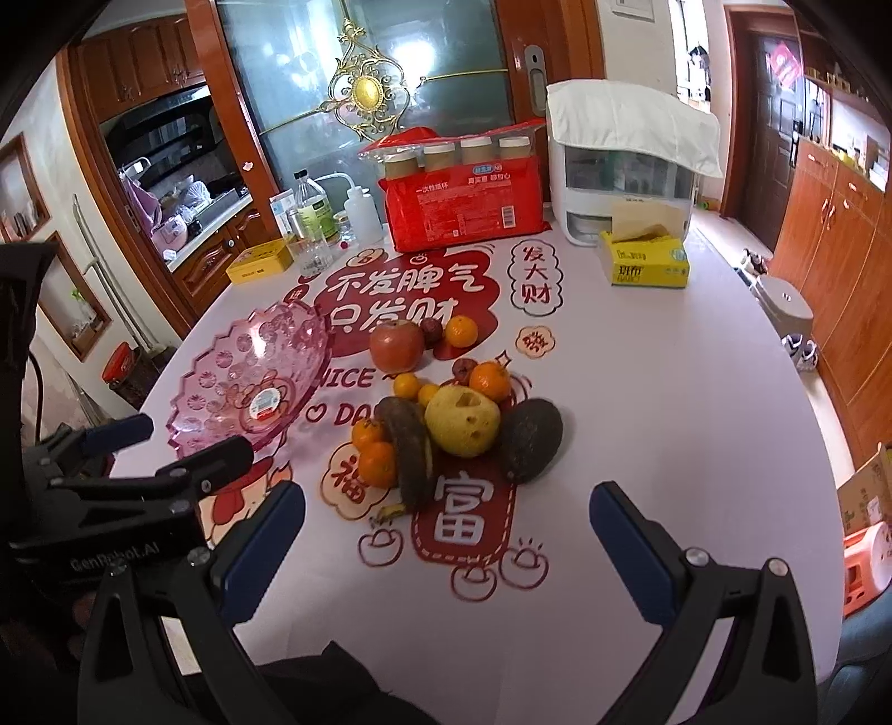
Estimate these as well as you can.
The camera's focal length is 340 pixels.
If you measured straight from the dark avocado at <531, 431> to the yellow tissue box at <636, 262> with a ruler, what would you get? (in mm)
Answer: 326 millimeters
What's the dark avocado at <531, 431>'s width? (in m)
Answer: 0.055 meters
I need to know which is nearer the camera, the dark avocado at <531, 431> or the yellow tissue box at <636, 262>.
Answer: the dark avocado
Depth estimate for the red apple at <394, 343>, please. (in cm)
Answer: 38.8 centimeters
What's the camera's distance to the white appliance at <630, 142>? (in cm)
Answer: 34.8 centimeters
